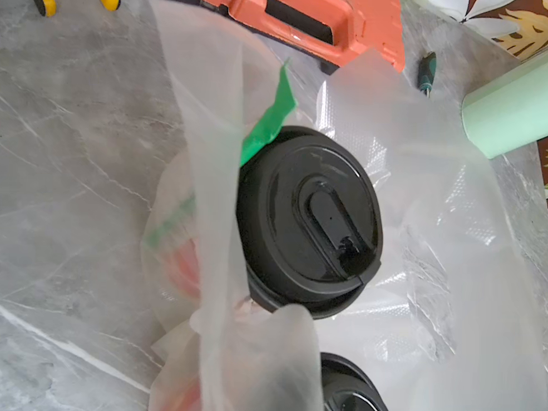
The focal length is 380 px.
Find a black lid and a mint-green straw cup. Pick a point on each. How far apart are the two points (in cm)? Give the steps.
Black lid: at (310, 225), depth ≈ 16.7 cm
Mint-green straw cup: at (532, 102), depth ≈ 50.4 cm
Difference across the image ≈ 33.8 cm
Depth difference = 50.4 - 16.7 = 33.7 cm
Distance = √(difference across the image² + depth difference²) = √(33.8² + 33.7²) = 47.7 cm
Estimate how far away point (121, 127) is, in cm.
30.2
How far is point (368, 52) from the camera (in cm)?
39.4
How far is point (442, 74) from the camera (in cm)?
57.9
